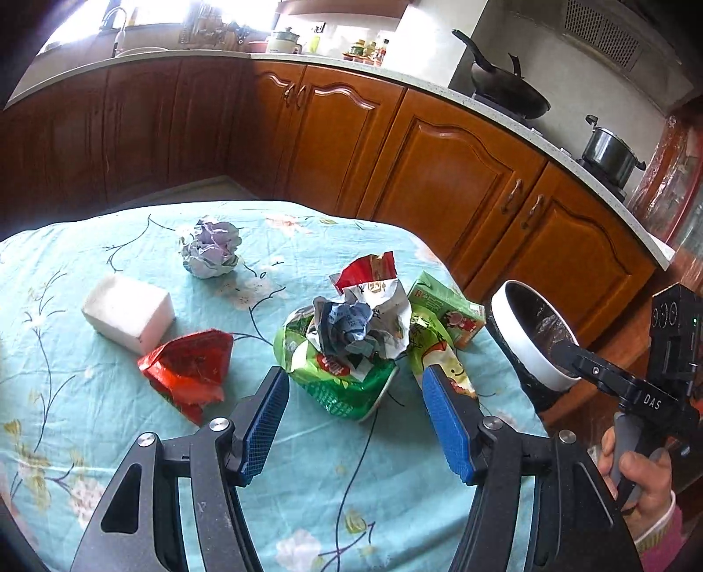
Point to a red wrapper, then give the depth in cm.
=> column 189, row 369, 14.7 centimeters
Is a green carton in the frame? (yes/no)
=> yes
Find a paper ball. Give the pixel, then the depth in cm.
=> column 210, row 247, 21.2 centimeters
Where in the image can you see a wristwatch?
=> I'd need a view that shows the wristwatch, and this one doesn't.
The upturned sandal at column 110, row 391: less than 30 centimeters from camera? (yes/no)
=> I can't tell, because I don't see any upturned sandal.
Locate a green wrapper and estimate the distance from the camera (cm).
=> column 333, row 378, 17.2 centimeters
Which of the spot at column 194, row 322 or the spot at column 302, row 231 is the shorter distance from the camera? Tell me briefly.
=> Going with the spot at column 194, row 322.
